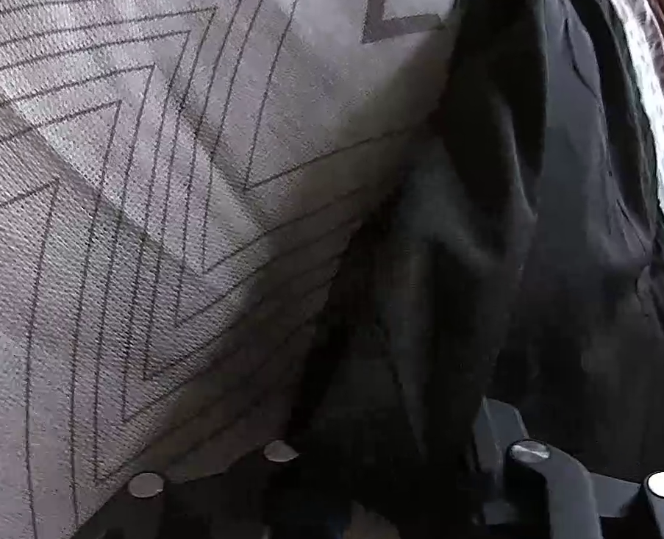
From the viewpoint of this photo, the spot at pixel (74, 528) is 3.0 inches away.
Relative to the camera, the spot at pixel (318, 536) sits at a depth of 2.9 inches.
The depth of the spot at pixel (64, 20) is 3.0 inches.
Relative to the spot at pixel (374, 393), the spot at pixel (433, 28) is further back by 2.3 inches.
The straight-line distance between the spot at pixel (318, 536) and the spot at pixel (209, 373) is 1.8 inches.
